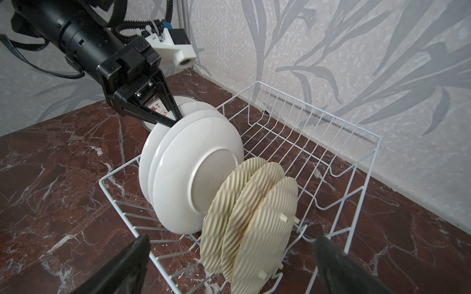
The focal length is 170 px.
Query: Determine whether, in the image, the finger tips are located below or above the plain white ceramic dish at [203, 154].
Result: In the image, the finger tips are below the plain white ceramic dish at [203, 154].
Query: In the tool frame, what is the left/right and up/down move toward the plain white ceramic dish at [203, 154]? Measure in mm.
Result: You'd move 43 millimeters to the left and 35 millimeters down.
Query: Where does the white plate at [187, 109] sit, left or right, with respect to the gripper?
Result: My answer: left.
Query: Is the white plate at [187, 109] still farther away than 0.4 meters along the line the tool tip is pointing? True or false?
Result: False
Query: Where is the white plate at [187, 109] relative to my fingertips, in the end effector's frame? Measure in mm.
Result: Using the gripper's own axes, the move from the fingertips to the white plate at [187, 109] is 72 millimeters to the left, 20 millimeters up and 202 millimeters forward.
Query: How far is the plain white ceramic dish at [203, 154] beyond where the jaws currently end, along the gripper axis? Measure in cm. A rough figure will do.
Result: Looks like 16 centimeters.
